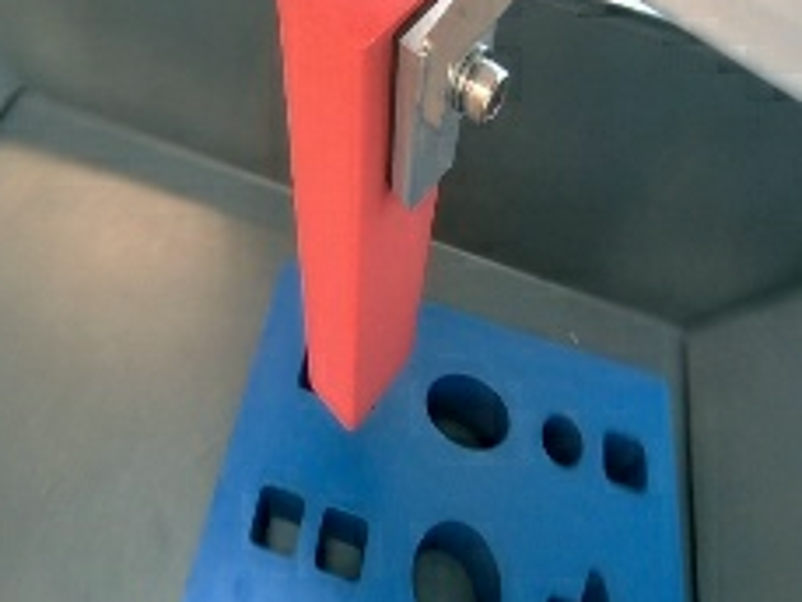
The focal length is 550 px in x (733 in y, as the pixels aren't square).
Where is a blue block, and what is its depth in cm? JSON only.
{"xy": [541, 537], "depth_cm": 26.8}
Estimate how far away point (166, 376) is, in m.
0.350
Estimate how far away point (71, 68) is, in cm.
42.4
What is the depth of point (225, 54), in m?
0.376
